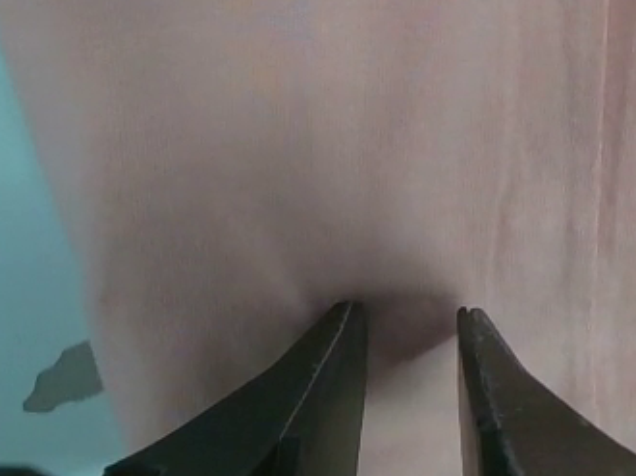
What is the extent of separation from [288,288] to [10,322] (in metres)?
0.047

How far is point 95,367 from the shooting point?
14.5cm

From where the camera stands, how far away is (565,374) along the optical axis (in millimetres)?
179

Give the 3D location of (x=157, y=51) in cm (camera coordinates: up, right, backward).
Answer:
(2.9, -2.5, -12.1)

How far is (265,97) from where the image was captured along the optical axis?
0.129 m

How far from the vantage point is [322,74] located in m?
0.130

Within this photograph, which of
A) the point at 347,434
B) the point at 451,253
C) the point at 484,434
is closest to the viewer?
the point at 484,434

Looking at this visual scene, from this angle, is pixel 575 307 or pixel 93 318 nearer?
pixel 93 318

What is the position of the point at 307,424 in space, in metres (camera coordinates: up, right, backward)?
(-0.023, -0.001, -0.095)

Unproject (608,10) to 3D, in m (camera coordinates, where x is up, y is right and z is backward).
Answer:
(0.045, 0.057, -0.140)

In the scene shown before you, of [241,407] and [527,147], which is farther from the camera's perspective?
[527,147]

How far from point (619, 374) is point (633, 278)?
28 mm

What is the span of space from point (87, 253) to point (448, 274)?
6.9 centimetres

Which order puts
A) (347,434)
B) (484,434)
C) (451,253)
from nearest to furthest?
(484,434) < (347,434) < (451,253)

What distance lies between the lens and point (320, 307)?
0.152 meters

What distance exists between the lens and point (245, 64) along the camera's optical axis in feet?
0.413

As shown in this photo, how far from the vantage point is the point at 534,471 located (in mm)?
71

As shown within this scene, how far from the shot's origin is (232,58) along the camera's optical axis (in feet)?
0.409

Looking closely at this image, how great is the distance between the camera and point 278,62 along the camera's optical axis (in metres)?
0.127

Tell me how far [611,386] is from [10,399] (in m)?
0.135

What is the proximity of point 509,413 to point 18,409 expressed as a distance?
9.4cm

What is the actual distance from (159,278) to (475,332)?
0.184ft

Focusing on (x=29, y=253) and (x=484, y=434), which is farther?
(x=29, y=253)
